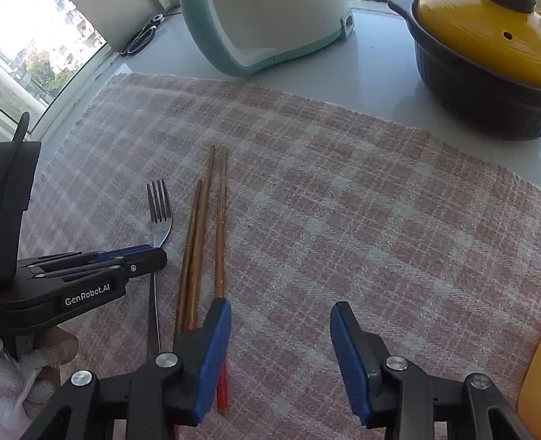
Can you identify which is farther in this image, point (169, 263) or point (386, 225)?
point (169, 263)

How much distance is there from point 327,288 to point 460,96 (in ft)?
0.569

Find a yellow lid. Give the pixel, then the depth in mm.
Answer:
(496,51), 120 mm

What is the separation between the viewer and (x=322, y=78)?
0.265 m

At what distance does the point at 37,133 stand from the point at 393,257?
0.688 metres

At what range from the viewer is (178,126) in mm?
302

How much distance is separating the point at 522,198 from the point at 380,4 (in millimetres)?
312

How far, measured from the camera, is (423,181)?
0.190 metres

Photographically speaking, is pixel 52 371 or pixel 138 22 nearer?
pixel 52 371

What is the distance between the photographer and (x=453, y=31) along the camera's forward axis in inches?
5.45

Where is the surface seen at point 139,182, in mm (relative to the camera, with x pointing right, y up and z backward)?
(-140, 41, -288)

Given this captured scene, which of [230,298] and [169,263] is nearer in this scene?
[230,298]

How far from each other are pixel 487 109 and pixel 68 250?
0.440 meters

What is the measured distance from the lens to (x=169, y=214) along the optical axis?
252mm

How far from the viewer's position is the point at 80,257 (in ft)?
0.645

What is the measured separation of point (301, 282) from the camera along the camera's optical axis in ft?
0.627

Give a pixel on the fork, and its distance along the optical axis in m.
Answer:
[159, 212], 0.257 m

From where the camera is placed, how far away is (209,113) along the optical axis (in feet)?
0.957

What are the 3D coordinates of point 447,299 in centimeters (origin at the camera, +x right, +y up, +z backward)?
(11.2, -4.9, -15.4)
